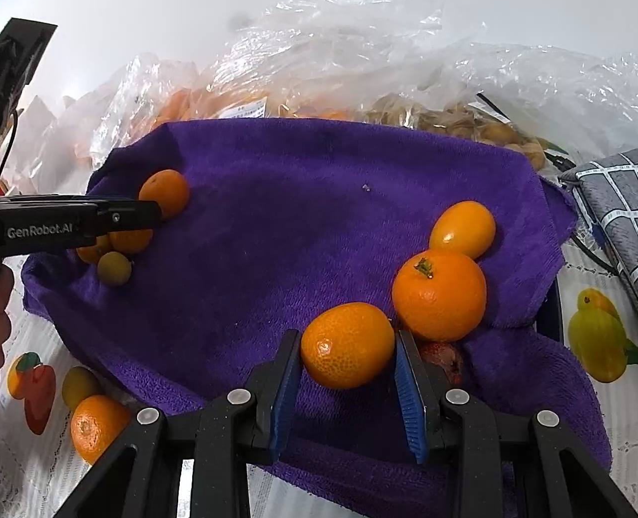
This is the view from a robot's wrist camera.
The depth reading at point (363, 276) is 0.162 meters.
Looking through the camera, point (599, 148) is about 0.176 meters away.
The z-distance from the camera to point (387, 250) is 0.171 meters.
